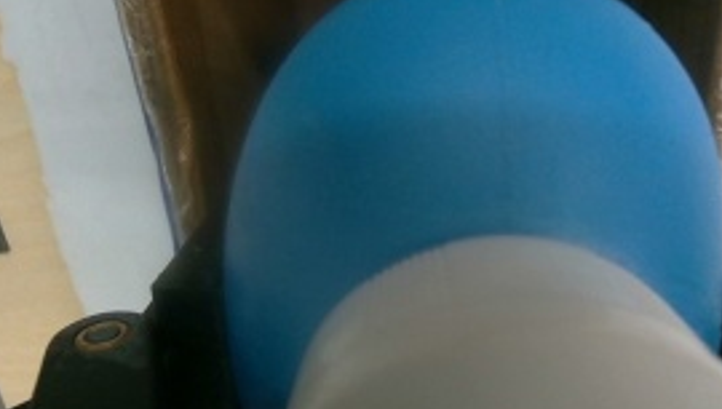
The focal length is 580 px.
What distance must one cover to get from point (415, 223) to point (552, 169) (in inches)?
0.74

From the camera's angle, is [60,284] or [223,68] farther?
[60,284]

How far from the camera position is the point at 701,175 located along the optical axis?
3.23 inches

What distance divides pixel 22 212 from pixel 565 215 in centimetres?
31.4

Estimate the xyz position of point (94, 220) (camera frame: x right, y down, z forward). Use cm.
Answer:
(-13.4, 0.8, 29.7)

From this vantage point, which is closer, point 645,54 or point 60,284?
point 645,54

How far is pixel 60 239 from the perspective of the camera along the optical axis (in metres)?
0.303

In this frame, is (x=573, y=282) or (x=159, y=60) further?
(x=159, y=60)

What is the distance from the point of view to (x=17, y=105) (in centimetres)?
28.8

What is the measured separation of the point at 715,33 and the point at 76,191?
0.283 metres

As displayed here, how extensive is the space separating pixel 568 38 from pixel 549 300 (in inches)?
1.52

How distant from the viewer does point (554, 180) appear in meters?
0.074

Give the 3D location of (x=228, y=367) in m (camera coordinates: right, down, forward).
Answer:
(-0.021, 0.026, 0.094)

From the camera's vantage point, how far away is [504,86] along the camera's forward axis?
0.075 metres

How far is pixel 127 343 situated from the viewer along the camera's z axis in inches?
3.33

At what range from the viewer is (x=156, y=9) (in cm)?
9.7

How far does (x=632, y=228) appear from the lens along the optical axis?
7.6cm

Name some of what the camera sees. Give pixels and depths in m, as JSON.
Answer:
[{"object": "white cap", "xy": [530, 407], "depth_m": 0.052}]
